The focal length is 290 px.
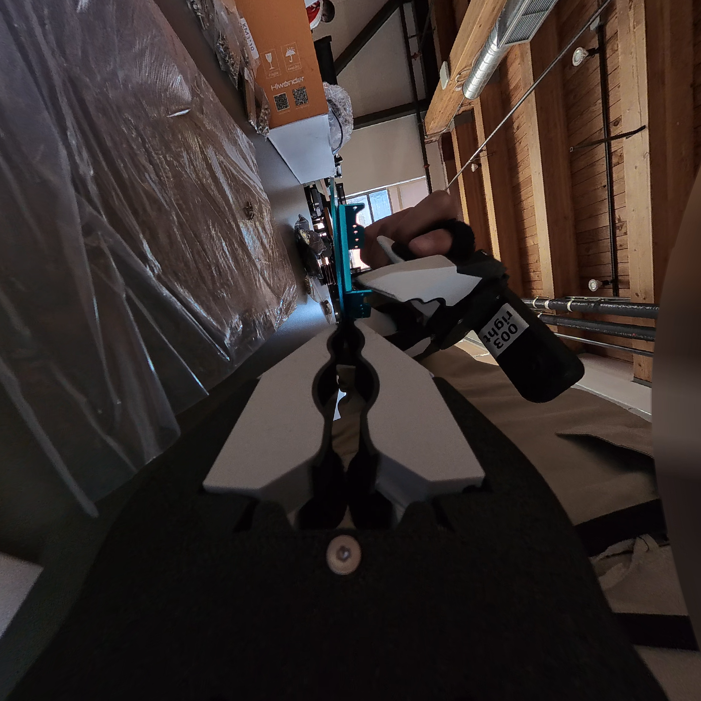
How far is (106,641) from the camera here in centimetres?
4.1

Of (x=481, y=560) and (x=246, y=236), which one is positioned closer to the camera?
(x=481, y=560)

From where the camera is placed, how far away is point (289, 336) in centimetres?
28.8

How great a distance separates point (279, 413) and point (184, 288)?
3.25 inches

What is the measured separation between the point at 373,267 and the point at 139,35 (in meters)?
0.18

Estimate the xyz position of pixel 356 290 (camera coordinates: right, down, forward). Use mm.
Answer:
(3, -31, 150)

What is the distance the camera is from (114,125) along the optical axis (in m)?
0.11

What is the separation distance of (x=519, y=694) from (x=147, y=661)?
0.158ft

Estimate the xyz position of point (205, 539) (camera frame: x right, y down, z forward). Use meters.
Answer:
(-0.027, 0.035, 0.055)

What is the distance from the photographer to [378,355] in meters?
0.11

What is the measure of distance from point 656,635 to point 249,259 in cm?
32.4

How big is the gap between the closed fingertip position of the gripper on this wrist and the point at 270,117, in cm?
36.7

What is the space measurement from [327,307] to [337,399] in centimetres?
29.4

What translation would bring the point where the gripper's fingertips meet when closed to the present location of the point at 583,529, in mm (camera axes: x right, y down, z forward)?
(166, 142, 56)

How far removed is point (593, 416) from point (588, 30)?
170.61 inches

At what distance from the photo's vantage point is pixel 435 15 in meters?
4.83

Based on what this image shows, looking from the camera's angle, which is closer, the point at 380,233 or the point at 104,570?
the point at 104,570

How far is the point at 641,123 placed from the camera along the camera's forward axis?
7.178 feet

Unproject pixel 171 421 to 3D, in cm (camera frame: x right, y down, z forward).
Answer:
(-5.5, 2.2, 9.1)

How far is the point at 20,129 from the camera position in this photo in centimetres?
6.6

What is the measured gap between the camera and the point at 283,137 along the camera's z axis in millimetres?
409

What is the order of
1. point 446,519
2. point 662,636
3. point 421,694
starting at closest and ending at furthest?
point 421,694, point 446,519, point 662,636

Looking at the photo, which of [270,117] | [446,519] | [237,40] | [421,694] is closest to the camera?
[421,694]

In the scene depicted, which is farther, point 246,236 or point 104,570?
point 246,236

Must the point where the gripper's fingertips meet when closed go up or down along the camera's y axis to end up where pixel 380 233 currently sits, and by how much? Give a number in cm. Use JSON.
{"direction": "up", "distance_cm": 7.8}

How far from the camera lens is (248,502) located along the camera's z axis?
2.43 inches

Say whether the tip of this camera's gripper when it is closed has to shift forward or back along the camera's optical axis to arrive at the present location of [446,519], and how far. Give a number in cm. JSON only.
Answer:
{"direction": "back", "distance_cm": 9.4}
